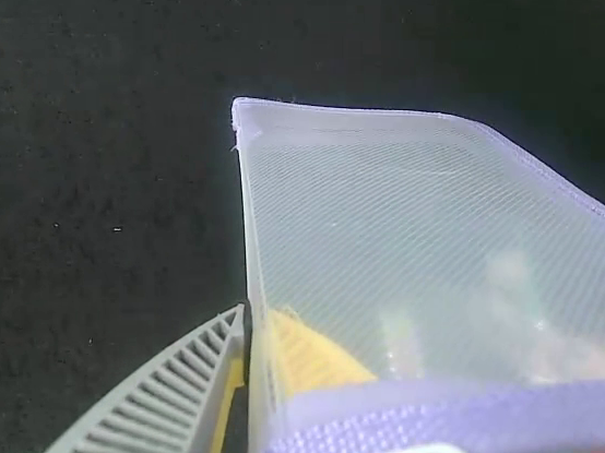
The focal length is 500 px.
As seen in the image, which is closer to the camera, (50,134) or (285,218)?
(285,218)

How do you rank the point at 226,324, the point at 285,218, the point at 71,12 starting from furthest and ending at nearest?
the point at 71,12 → the point at 285,218 → the point at 226,324

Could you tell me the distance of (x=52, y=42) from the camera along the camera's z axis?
0.794ft

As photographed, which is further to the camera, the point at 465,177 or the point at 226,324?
the point at 465,177

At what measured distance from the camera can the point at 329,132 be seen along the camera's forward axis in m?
0.20

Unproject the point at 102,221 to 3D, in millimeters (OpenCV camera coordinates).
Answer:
(-101, -3, 249)

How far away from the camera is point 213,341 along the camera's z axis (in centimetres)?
8.9

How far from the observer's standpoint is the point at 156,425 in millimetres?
68

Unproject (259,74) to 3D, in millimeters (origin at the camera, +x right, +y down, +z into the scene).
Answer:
(-21, -76, 247)

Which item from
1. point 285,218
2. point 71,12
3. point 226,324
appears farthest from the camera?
point 71,12

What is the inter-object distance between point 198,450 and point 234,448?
0.20 m

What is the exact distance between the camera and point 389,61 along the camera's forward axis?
25.0 cm

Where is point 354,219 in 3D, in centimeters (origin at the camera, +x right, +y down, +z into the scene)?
(2.0, -0.3, 19.1)

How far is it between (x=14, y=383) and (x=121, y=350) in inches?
2.23

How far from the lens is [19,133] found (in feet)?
0.80

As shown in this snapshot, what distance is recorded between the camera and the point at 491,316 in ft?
0.58

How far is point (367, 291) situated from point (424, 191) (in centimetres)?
5.4

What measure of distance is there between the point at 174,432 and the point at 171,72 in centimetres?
21.1

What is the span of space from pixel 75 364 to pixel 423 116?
8.16 inches

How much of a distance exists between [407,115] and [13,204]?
7.66 inches

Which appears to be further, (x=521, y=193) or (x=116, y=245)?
(x=116, y=245)

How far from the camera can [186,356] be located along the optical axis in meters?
0.08

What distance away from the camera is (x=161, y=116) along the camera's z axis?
24.7 centimetres
